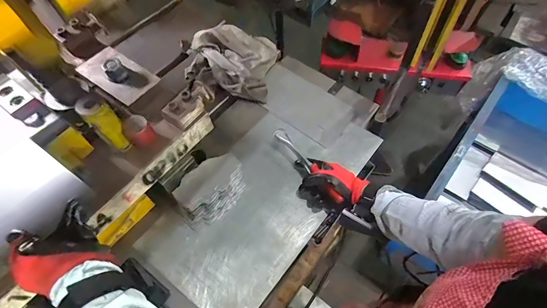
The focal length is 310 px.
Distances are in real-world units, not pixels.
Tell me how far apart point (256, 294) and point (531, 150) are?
4.911 ft

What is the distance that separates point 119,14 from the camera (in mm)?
1000

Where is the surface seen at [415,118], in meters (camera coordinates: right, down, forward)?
(0.731, -0.181, 1.546)

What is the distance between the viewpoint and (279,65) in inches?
32.24

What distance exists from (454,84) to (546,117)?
1.459 feet

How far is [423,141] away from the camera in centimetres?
169.0

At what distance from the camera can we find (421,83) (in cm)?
125.9

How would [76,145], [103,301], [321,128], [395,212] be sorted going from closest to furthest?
[103,301]
[395,212]
[76,145]
[321,128]

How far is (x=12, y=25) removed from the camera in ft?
0.649

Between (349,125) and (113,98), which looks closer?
(113,98)

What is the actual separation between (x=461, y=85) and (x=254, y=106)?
1020 mm

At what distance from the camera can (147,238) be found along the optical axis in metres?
0.609

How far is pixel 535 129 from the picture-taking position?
4.423ft

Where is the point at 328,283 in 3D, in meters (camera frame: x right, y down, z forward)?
(0.243, 0.573, 1.341)

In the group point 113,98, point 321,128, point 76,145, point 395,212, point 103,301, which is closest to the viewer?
point 103,301

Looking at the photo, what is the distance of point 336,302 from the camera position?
1287 mm

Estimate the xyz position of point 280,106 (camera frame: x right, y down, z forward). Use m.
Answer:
(0.020, -0.116, 0.776)

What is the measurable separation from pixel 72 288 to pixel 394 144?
1.683 metres

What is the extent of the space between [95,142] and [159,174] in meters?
0.115

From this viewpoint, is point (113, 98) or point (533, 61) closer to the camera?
point (113, 98)

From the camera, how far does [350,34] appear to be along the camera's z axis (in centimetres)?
115.8

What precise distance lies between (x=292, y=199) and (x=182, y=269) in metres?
0.246

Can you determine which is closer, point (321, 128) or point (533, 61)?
point (321, 128)
